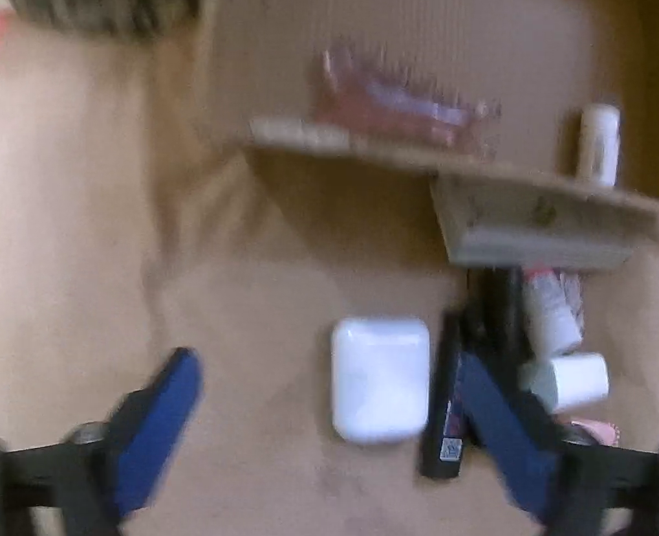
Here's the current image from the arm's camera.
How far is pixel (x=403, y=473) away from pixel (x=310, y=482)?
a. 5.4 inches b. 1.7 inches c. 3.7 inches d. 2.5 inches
b
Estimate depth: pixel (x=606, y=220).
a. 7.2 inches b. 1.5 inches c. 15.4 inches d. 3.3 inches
a
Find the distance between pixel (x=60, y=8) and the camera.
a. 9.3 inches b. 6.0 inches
b
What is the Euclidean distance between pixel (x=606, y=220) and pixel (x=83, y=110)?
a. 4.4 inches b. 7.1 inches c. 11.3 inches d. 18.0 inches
c
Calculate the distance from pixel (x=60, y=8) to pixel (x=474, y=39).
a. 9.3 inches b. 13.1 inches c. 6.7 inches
a
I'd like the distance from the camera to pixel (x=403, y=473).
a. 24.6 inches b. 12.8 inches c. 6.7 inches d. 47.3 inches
c
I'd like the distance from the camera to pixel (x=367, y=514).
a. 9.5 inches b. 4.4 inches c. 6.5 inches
c
